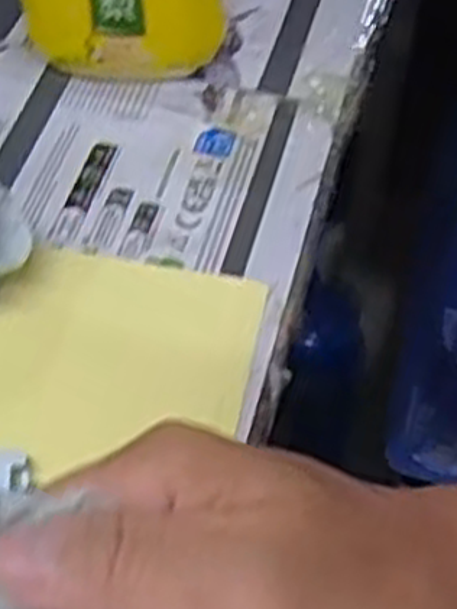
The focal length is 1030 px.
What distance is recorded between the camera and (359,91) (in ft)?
1.574

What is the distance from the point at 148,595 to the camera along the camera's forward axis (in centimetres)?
24.9

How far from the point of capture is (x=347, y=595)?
0.829 ft

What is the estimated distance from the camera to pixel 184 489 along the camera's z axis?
26.9 cm

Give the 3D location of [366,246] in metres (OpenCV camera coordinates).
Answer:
(0.176, -0.075, 1.335)

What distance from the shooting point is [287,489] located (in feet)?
0.867

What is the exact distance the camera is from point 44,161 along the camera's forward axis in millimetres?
444

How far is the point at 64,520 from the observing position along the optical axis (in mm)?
264

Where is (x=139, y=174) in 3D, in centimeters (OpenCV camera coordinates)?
(-3.9, -5.7, 44.6)

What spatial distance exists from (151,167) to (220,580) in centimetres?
23.6

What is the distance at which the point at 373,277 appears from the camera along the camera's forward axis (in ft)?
4.090

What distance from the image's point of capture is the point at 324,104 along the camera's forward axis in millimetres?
475

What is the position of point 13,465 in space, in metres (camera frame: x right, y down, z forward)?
(-0.073, 0.054, 0.357)

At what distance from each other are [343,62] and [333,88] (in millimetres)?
17

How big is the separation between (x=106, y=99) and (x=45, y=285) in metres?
0.110

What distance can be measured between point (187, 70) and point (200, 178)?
2.65 inches

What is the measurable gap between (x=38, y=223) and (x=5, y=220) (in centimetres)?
3.3

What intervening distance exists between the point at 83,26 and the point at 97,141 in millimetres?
52
